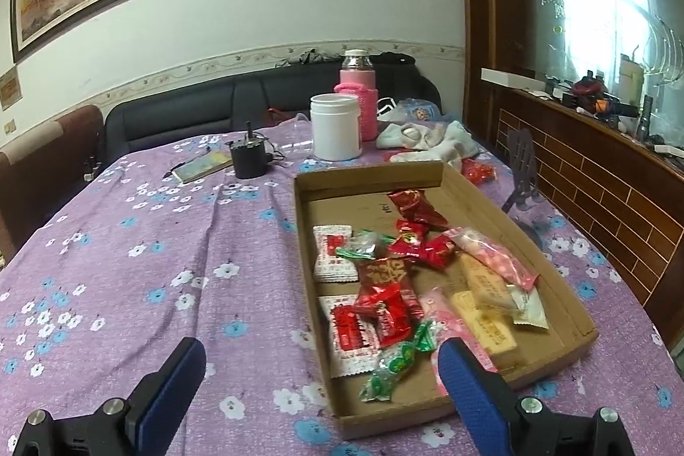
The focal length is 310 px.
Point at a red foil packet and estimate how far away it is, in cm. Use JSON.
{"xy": [413, 204], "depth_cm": 31.6}
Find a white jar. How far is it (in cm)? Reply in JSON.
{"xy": [334, 112], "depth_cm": 45.8}
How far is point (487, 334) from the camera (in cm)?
19.8
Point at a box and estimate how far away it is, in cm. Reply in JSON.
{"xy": [348, 197], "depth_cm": 39.1}
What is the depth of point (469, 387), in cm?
8.1
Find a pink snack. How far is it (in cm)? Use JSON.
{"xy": [468, 240], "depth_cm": 25.4}
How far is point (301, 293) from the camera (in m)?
0.265
